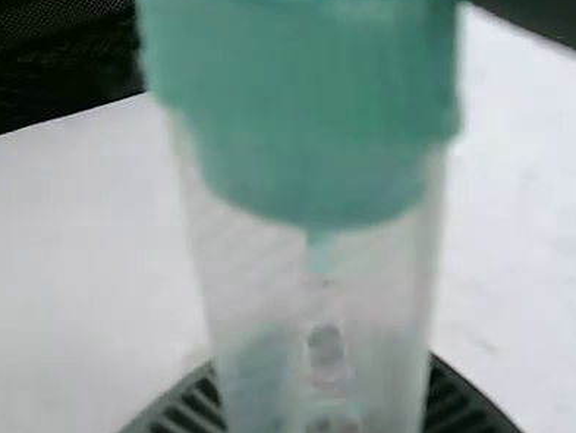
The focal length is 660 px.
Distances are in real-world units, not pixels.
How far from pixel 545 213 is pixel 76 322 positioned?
0.723 ft

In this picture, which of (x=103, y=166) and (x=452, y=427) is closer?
(x=452, y=427)

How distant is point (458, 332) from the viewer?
0.272 meters

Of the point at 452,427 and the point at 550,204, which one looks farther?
the point at 550,204

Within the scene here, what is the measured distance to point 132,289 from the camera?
0.997 ft

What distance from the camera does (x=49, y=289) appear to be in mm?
309

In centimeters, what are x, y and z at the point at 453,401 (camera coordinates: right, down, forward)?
(2.6, 2.9, 10.1)

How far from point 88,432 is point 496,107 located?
0.878 ft

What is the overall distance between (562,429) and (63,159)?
284 millimetres

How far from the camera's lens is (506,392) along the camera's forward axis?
0.824 feet

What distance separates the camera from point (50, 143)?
38.8 centimetres

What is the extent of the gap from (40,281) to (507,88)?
27.5 centimetres

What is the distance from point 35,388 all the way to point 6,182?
136mm

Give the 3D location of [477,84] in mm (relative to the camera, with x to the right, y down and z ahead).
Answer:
(114, -80, 390)

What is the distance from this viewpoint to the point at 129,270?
31.2 centimetres

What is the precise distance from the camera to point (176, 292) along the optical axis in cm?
30.0

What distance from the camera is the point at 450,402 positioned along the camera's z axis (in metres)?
0.101

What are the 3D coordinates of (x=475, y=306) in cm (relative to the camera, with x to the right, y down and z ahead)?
(8.1, 3.9, 28.0)

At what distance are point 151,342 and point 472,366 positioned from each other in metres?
0.132

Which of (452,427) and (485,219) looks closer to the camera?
(452,427)

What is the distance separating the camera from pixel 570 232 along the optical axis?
0.993 feet
